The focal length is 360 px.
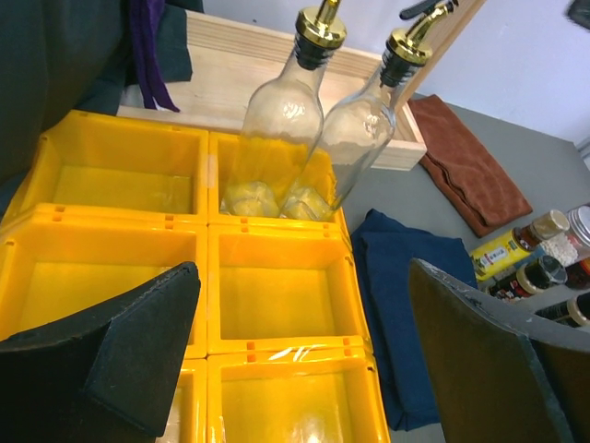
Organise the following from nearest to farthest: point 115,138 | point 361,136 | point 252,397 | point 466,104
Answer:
point 361,136 → point 252,397 → point 115,138 → point 466,104

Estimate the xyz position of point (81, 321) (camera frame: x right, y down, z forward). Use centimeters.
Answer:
(-5.3, 2.4, 8.6)

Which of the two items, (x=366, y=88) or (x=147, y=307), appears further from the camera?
(x=366, y=88)

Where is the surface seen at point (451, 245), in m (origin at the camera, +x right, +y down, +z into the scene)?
(0.218, 0.033, 0.517)

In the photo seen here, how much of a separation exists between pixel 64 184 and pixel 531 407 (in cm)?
45.0

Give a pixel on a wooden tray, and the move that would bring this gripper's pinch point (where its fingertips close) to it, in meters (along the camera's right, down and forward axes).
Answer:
[231,65], offset (-0.112, -0.276, 0.438)

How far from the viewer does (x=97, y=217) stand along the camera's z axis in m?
0.308

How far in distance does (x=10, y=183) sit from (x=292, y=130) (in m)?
0.261

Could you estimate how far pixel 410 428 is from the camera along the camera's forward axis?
37.8cm

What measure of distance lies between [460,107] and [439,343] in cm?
79.9

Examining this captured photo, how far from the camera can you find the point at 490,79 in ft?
2.422

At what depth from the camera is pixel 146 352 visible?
4.00 inches

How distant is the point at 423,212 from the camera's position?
0.569 meters

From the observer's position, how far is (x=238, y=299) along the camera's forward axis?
39.3 cm

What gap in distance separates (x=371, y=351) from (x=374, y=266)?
10.9 cm

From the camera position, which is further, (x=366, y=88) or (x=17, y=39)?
(x=366, y=88)

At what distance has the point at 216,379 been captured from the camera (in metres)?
0.275

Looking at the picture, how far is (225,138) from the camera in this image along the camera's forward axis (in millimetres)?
403
